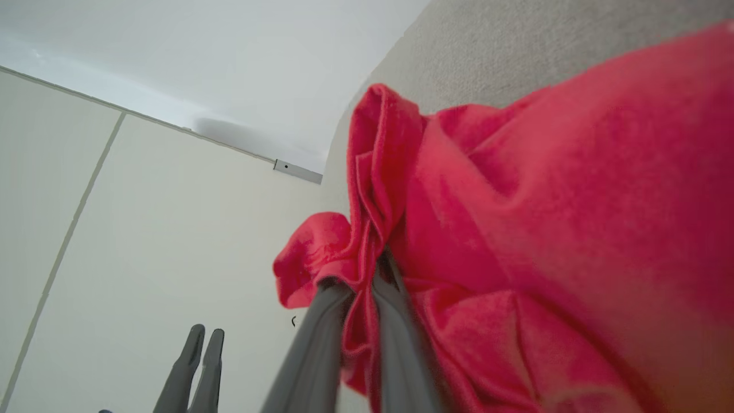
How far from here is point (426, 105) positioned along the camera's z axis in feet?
0.76

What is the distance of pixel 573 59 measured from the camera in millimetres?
121

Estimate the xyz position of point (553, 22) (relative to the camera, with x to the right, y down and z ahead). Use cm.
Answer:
(9.4, -9.2, 13.7)

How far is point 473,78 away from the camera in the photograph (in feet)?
0.60

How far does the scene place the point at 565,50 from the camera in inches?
4.97

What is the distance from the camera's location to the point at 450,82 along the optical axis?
0.683 feet

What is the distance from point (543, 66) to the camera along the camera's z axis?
134 millimetres

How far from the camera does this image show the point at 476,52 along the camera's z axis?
0.19 meters

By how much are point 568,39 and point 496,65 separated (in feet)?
0.14

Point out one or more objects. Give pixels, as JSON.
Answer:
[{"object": "red garment", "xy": [545, 201]}]

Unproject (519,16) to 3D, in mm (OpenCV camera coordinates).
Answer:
(91, -112, 163)

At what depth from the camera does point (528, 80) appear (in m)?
0.14
